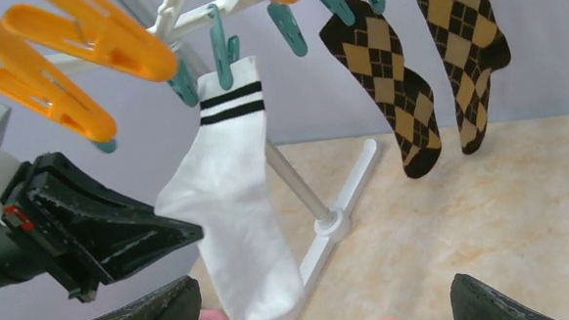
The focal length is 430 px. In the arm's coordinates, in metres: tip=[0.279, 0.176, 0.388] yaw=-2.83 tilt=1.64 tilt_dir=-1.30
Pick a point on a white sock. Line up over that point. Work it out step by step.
White sock: at (213, 197)
Spot straight below the gripper: below the image
Offset right in the image ≈ -0.142 m
Offset up in the image ≈ 0.176 m
Image right, in the arm's axes = (cos(yaw), sin(yaw)) = (cos(-2.83), sin(-2.83)) = (-0.952, -0.307)
Image up, in the arm's axes = (-sin(yaw), cos(yaw)) = (0.307, -0.952)
Move = offset right · image right + offset up · image up = -0.142 · (-0.952, -0.307) + 0.176 · (0.307, -0.952) = (0.189, -0.124) m
Goal = tip + move = (0.279, 0.176) + (0.189, -0.124) = (0.468, 0.052) m
Length of the move = √(0.189² + (-0.124)²) = 0.226 m
Already lined up (within 0.02 m)? 0.226 ≥ 0.02, so no
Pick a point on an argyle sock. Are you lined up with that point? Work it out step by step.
Argyle sock: at (362, 44)
Spot straight below the gripper: below the image
Offset right in the image ≈ -0.009 m
Offset up in the image ≈ 0.413 m
Image right, in the arm's axes = (cos(yaw), sin(yaw)) = (cos(-2.83), sin(-2.83)) = (-0.952, -0.307)
Image up, in the arm's axes = (-sin(yaw), cos(yaw)) = (0.307, -0.952)
Move = offset right · image right + offset up · image up = -0.009 · (-0.952, -0.307) + 0.413 · (0.307, -0.952) = (0.135, -0.390) m
Goal = tip + move = (0.279, 0.176) + (0.135, -0.390) = (0.414, -0.214) m
Length of the move = √(0.135² + (-0.390)²) = 0.413 m
Lined up (within 0.02 m)? 0.413 ≥ 0.02, so no
